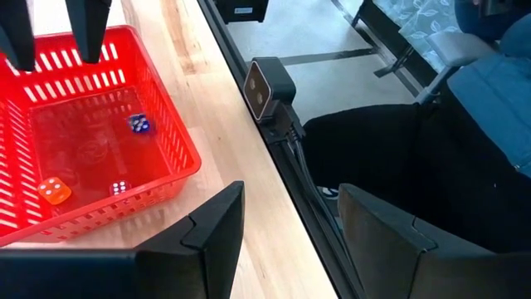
[request] From the camera's perspective, should a hand pushing the blue die at <138, 123> sideways toward the gripper start on its left or right side?
[reply] Left.
[request] If the aim is to nudge the orange die at <54, 190> so it ends up nearer the blue die at <138, 123>, should the gripper contact the orange die at <54, 190> on its right or left side from the camera's perspective?
[reply] Left.
[request] Would swinging the camera left bring the basket at <69, 140> closer to the middle of the image?
[reply] Yes.
